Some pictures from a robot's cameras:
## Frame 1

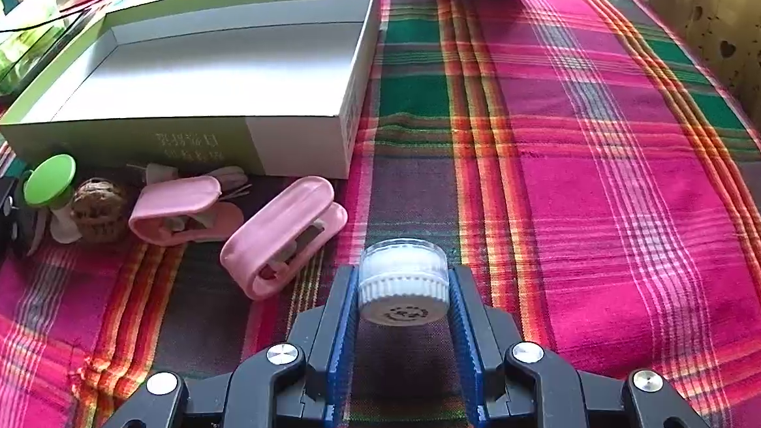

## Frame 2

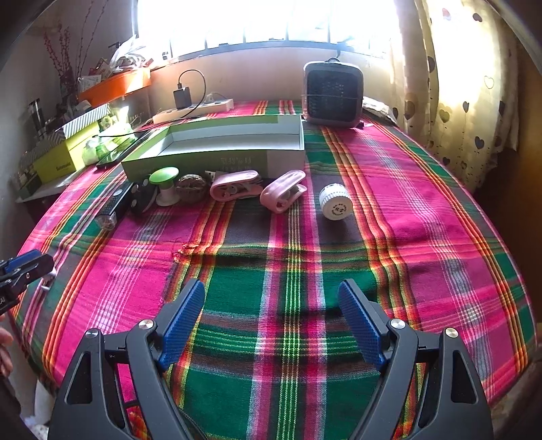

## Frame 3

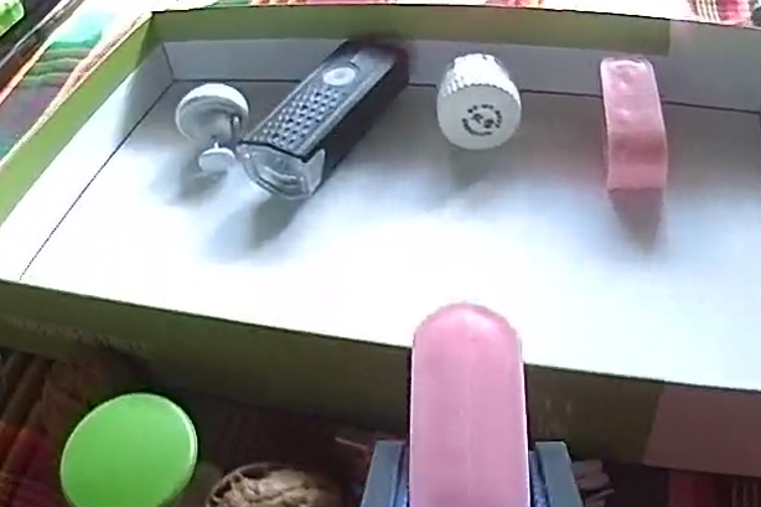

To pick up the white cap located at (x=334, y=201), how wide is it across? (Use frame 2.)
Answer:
~25 mm
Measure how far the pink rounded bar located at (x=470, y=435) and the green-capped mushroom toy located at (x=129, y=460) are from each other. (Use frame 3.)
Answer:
~84 mm
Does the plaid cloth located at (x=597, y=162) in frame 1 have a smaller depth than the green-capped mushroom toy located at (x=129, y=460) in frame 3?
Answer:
Nope
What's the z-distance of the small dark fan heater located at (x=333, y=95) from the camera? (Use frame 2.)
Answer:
~310 mm
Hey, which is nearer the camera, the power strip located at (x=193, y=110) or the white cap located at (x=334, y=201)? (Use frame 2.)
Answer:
The white cap
